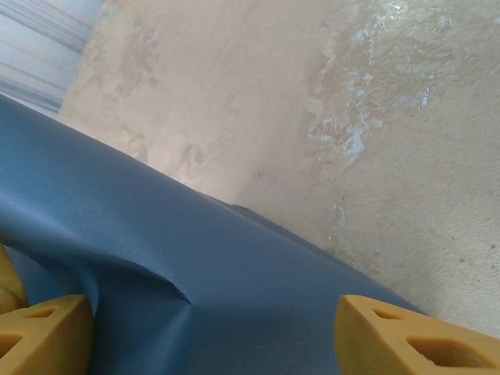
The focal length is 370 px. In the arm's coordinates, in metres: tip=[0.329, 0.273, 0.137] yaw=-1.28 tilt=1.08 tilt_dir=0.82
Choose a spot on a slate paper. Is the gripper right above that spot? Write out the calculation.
Slate paper: pixel (213, 301)
Going straight down, the gripper lands at: (215, 313)
Gap right in the picture ≈ 0.012 m
Gap up in the picture ≈ 0.002 m
Picture right, in the arm's axes = (cos(yaw), sin(yaw)) = (cos(-1.28), sin(-1.28)) = (0.287, -0.958)
Picture up, in the arm's axes = (-sin(yaw), cos(yaw)) = (0.958, 0.287)
Move = gap right × picture right + gap up × picture up = 0.012 × (0.287, -0.958) + 0.002 × (0.958, 0.287) = (0.005, -0.011) m
Target = tip + move = (0.329, 0.273) + (0.005, -0.011) = (0.334, 0.262) m
Length of the move = √(0.005² + (-0.011)²) = 0.012 m
Lined up (within 0.02 m)? 0.012 < 0.02, so yes
